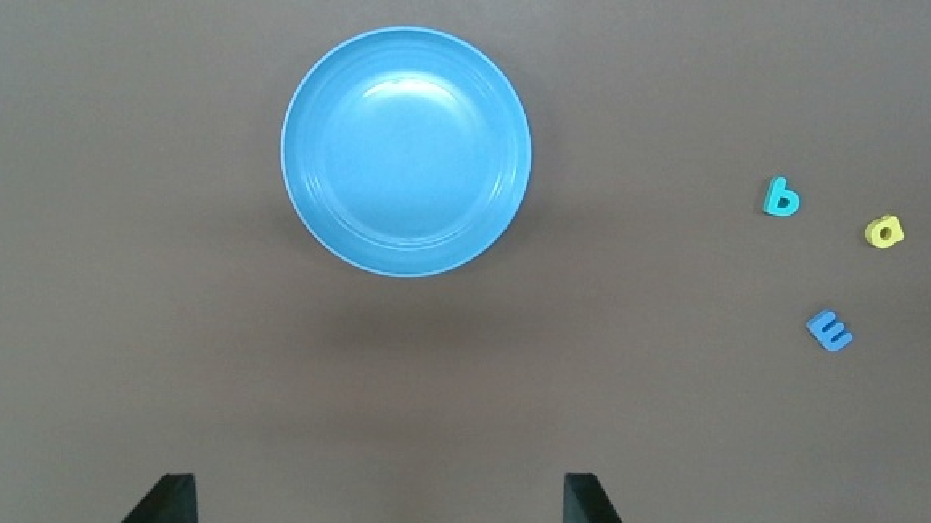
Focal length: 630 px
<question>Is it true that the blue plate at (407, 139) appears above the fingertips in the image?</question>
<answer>Yes.</answer>
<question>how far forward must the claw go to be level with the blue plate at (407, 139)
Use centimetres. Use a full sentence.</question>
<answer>The forward distance from the fingertips along the gripper's axis to the blue plate at (407, 139) is 35.5cm.</answer>
